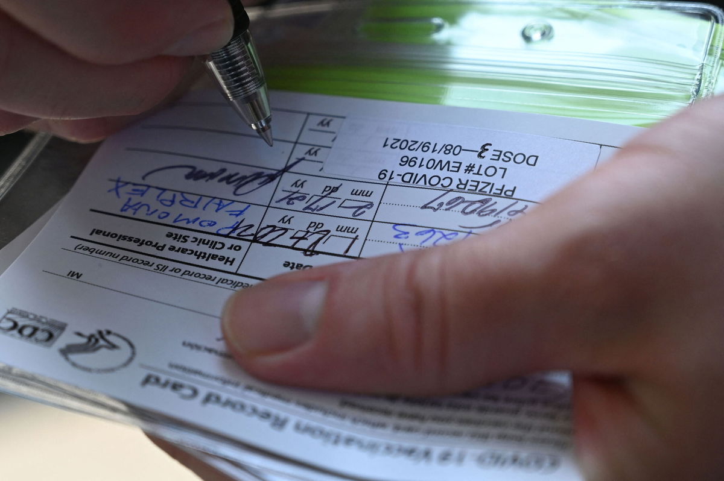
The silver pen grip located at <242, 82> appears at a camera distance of 19.4 centimeters.
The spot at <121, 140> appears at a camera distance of 21.4 centimeters.
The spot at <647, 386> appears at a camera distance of 14.5 centimeters.
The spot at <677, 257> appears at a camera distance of 14.4 centimeters.
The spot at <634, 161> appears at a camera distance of 15.0 centimeters.
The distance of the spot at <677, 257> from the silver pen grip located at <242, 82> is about 9.7 centimeters.
